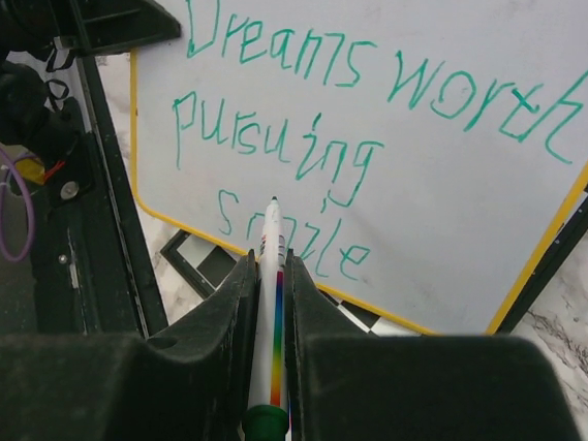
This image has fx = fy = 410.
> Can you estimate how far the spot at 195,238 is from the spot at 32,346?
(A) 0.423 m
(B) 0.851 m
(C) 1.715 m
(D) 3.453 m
A
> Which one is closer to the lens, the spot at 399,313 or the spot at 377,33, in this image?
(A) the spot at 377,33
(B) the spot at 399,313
A
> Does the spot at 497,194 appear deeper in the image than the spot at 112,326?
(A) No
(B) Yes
A
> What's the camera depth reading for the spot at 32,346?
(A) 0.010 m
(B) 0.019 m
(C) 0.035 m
C
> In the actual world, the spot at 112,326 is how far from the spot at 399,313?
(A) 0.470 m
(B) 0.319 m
B
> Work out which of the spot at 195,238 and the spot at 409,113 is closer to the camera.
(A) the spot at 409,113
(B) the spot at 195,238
A
